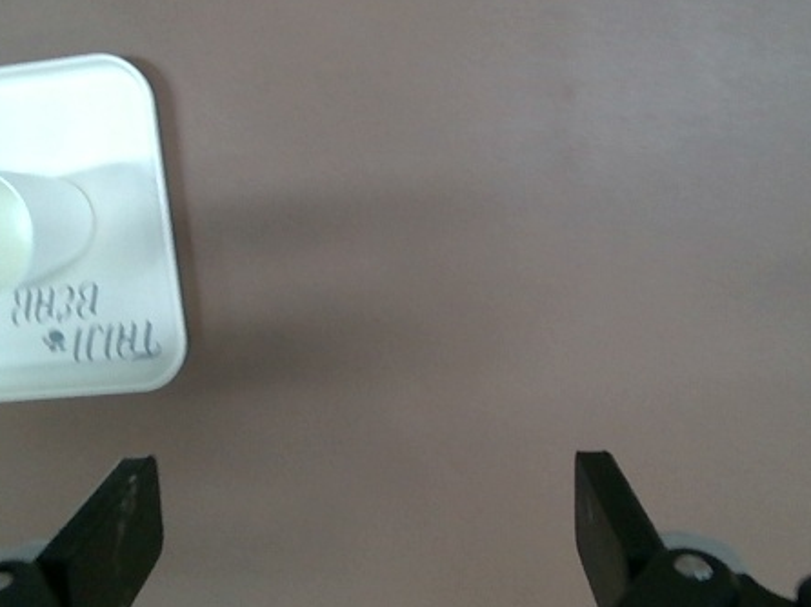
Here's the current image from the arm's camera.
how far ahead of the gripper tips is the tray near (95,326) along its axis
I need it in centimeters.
About 30.2 centimeters along the axis.
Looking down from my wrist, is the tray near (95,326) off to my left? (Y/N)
Y
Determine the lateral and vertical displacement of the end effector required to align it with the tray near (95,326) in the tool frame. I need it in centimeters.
Move the gripper 19.9 centimeters to the left and 5.3 centimeters down.
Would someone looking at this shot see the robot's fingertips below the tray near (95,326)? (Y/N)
Y.
